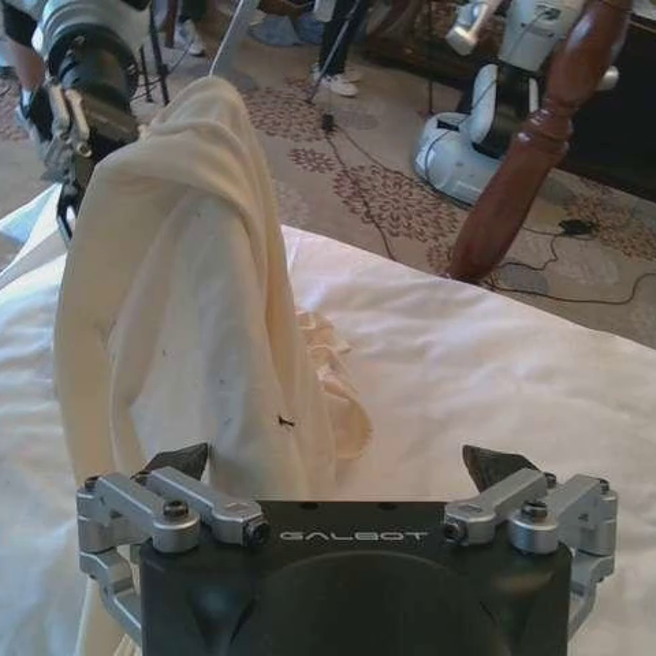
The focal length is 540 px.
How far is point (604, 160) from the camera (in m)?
3.069
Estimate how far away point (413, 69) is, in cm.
351.2
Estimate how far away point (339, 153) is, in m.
2.554
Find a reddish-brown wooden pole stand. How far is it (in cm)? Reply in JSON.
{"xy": [581, 62], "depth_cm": 77.6}
